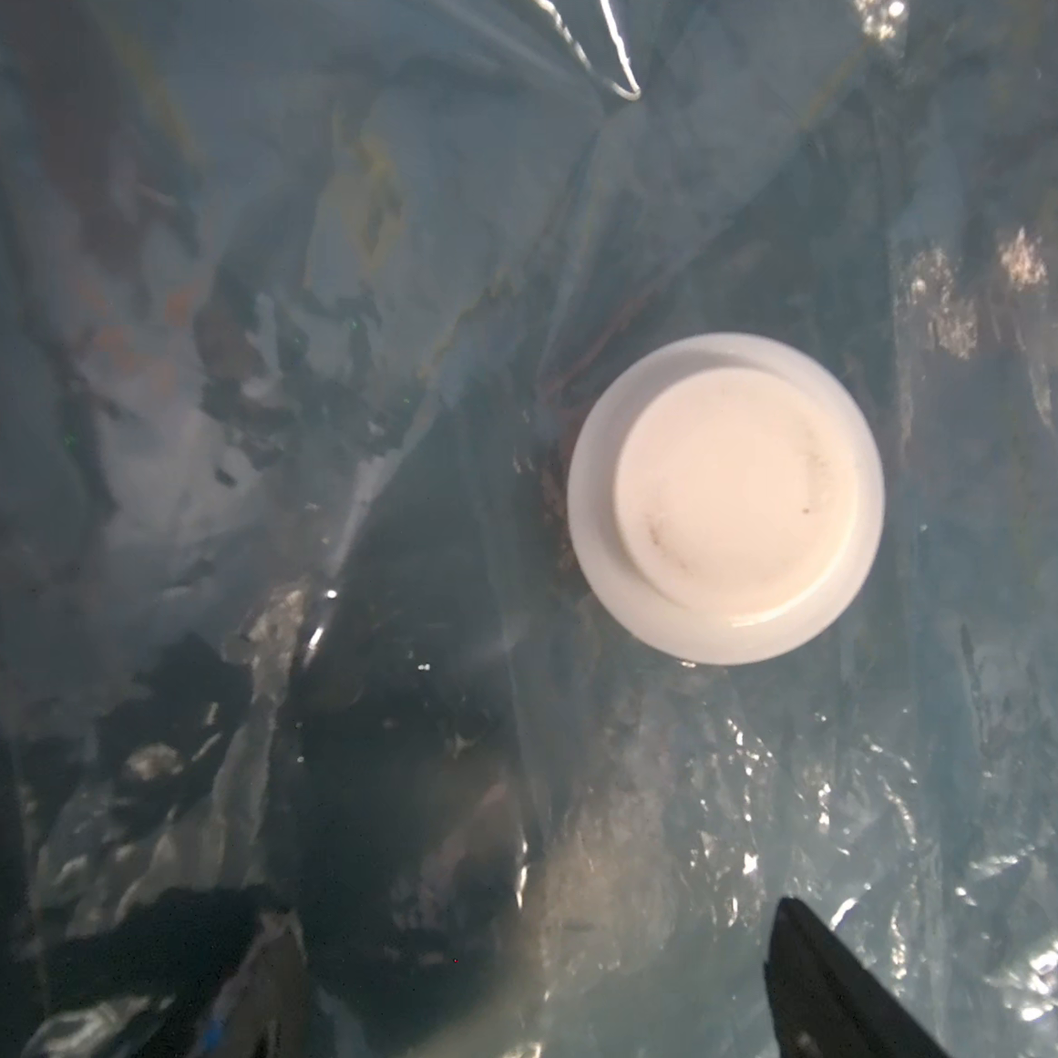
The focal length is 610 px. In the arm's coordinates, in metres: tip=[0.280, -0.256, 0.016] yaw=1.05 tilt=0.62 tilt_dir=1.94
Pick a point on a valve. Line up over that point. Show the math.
Valve: at (724, 499)
Going straight down, the gripper lands at: (524, 854)
Error right in the picture ≈ 0.020 m
Error up in the picture ≈ 0.054 m
Picture right, in the arm's axes = (cos(yaw), sin(yaw)) = (cos(1.05), sin(1.05)) = (0.498, 0.867)
Picture up, in the arm's axes = (-sin(yaw), cos(yaw)) = (-0.867, 0.498)
Move = error right × picture right + error up × picture up = 0.020 × (0.498, 0.867) + 0.054 × (-0.867, 0.498) = (-0.037, 0.044) m
New position = tip + move = (0.280, -0.256) + (-0.037, 0.044) = (0.243, -0.212) m
Distance to move = √((-0.037)² + 0.044²) = 0.057 m
Lined up before moving (within 0.02 m)? 0.057 ≥ 0.02, so no
